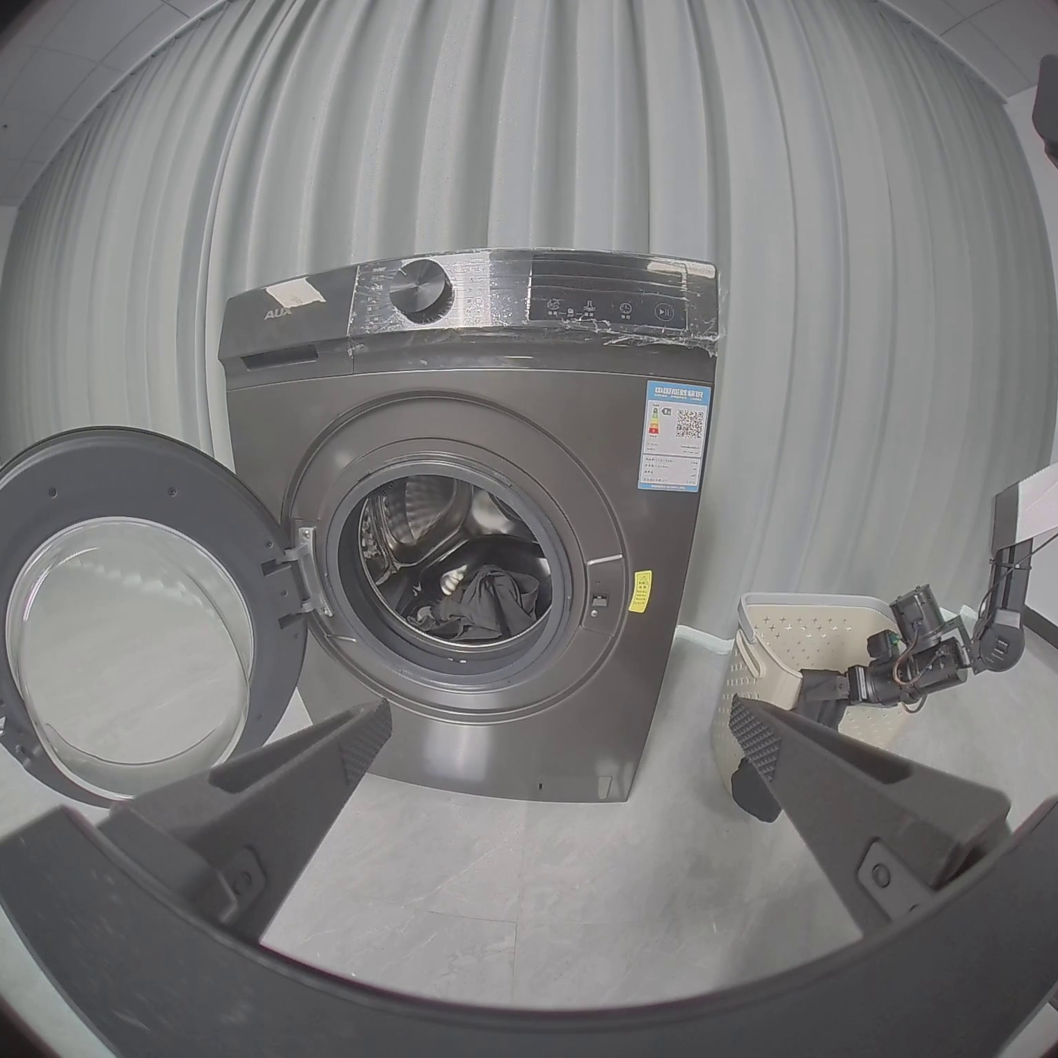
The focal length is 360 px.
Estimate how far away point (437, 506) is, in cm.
72.0
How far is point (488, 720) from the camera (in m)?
0.51
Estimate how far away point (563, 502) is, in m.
0.40
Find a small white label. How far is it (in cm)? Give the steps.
Position in the image: (676, 417)
Opposite edges: (668, 490), (680, 383)
Apparent span = √((680 - 668)² + (490 - 383)²) = 108 px
Actual span ≈ 11.1 cm
Distance from the camera = focal length × actual span / apparent span = 360 × 11.1 / 108 = 37.0 cm
